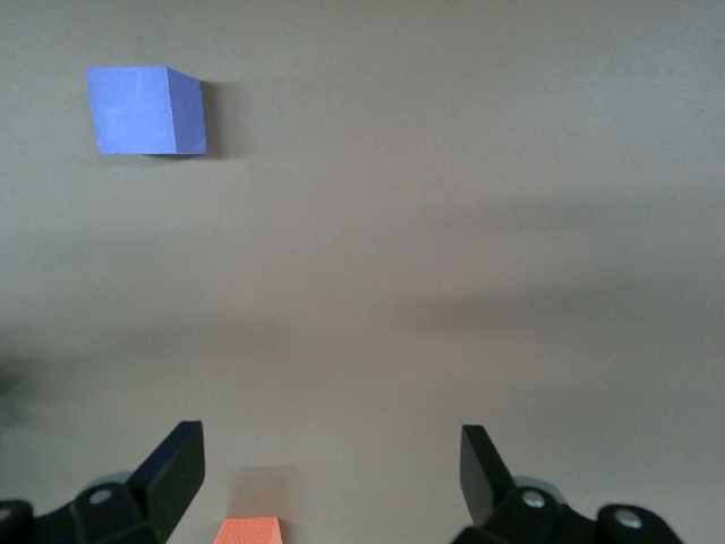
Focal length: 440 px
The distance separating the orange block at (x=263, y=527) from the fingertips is 0.389 meters.
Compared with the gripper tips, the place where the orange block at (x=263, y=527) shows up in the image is lower.
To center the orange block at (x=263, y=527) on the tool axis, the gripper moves 0.097 meters to the left and 0.250 meters down.
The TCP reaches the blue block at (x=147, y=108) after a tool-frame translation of 0.146 meters to the left, 0.161 meters up and 0.174 meters forward.
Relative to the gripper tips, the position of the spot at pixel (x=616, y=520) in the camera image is lower.
